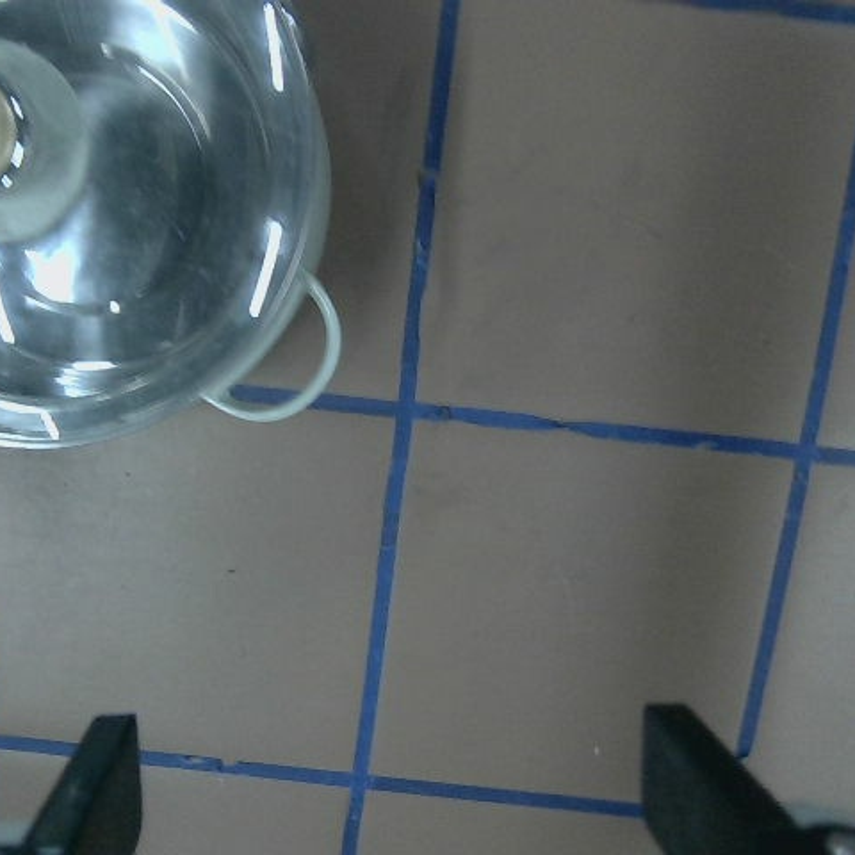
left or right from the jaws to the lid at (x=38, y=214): left
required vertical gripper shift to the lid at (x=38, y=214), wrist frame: up: 12.3 cm
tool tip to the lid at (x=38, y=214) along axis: 15.5 cm
